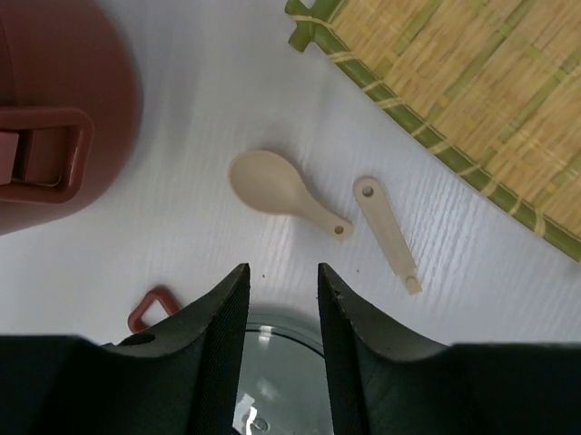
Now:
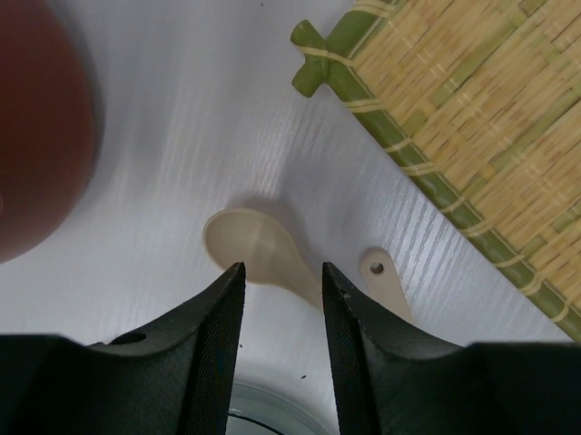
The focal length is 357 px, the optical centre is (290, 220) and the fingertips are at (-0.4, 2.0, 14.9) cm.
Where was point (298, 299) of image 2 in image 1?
[309, 224]
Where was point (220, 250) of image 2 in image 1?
[242, 187]
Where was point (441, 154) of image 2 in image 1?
[406, 91]
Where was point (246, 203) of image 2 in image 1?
[261, 144]
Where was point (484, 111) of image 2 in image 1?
[434, 55]
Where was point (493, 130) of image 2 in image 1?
[443, 68]
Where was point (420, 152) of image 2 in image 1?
[390, 90]
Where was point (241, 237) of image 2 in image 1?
[258, 175]
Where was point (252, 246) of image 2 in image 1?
[268, 182]
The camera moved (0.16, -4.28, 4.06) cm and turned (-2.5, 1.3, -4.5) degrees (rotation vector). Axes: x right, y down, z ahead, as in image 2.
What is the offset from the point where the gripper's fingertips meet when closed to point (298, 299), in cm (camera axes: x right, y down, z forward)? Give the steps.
Same point in image 1: (309, 224)
Lens distortion: small
Without the rotation = (309, 224) rotated by (2.5, -1.3, 4.5) degrees = (301, 210)
Parallax in y = 210 - 299 = -89 px
Pixels from centre = 210 - 220 = -10 px
Depth = (focal length × move down - pixels from centre × move ahead) / parallax = (357 × (-4.28) - (-10) × 4.06) / (-89) = (-1527.96 - (-40.6)) / (-89) = -1487.36 / (-89) = 16.7 cm
Right of the camera = (x - centre x) × depth / focal length = (298 - 290) × 16.7 / 357 = 0.4 cm
Down from the camera = (y - centre y) × depth / focal length = (299 - 220) × 16.7 / 357 = 3.7 cm
From the fingertips = (right, down, depth) - fingertips = (0.4, 3.7, 16.7) - (-0.4, 2.0, 14.9) = (0.8, 1.7, 1.8) cm
Between the fingers? no
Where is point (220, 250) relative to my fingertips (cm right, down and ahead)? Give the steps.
Same point in image 1: (242, 187)
Lens distortion: small
Without the rotation = (242, 187) rotated by (2.5, -1.3, 4.5) degrees = (237, 167)
Parallax in y = 167 - 250 = -83 px
Pixels from centre = 167 - 220 = -53 px
Depth = (focal length × move down - pixels from centre × move ahead) / parallax = (357 × (-4.28) - (-53) × 4.06) / (-83) = (-1527.96 - (-215.18)) / (-83) = -1312.78 / (-83) = 15.8 cm
Right of the camera = (x - centre x) × depth / focal length = (220 - 290) × 15.8 / 357 = -3.1 cm
Down from the camera = (y - centre y) × depth / focal length = (250 - 220) × 15.8 / 357 = 1.3 cm
From the fingertips = (right, down, depth) - fingertips = (-3.1, 1.3, 15.8) - (-0.4, 2.0, 14.9) = (-2.7, -0.7, 0.9) cm
Between the fingers? maybe
